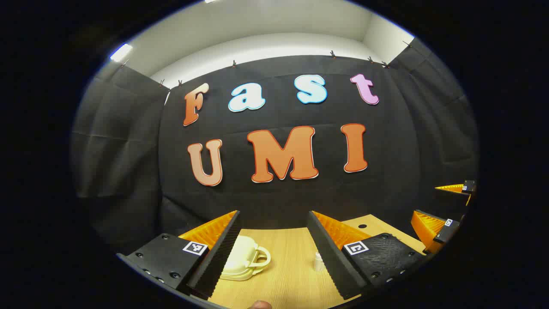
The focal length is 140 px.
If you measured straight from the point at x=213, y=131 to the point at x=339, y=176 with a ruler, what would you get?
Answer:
~861 mm.
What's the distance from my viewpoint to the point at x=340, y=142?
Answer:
~768 mm.
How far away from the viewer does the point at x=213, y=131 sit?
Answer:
~830 mm.
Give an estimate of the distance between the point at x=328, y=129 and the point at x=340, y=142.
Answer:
~117 mm.
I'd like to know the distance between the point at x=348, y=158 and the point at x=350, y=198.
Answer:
~292 mm.
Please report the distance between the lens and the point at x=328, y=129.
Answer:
~781 mm.
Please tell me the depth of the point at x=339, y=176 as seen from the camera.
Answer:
~764 mm.
